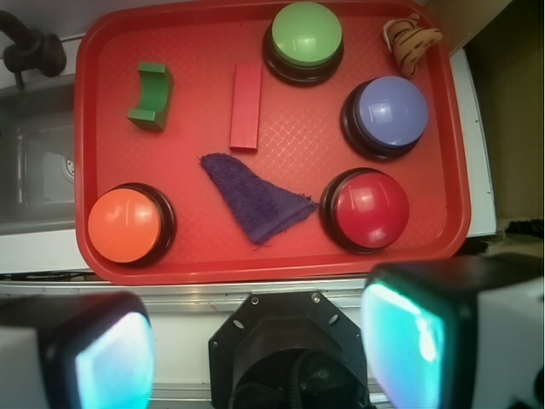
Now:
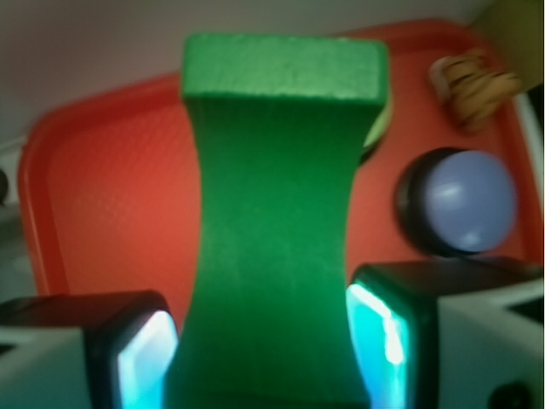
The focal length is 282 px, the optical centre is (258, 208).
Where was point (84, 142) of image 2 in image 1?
[128, 38]
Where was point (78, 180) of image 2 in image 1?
[119, 62]
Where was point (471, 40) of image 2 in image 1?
[418, 11]
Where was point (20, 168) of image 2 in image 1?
[80, 47]
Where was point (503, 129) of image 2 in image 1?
[433, 77]
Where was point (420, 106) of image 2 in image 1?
[371, 52]
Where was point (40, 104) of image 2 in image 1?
[103, 7]
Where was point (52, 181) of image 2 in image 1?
[100, 61]
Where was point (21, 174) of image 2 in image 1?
[80, 51]
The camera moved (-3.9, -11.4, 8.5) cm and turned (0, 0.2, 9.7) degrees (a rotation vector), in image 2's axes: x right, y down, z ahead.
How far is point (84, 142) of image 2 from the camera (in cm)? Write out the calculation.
In image 1: (128, 38)
Lens distortion: too large to triangulate
Depth by eye: about 22.4 cm
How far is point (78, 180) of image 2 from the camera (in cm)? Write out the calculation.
In image 1: (119, 62)
Lens distortion: too large to triangulate
Depth by eye: about 22.3 cm
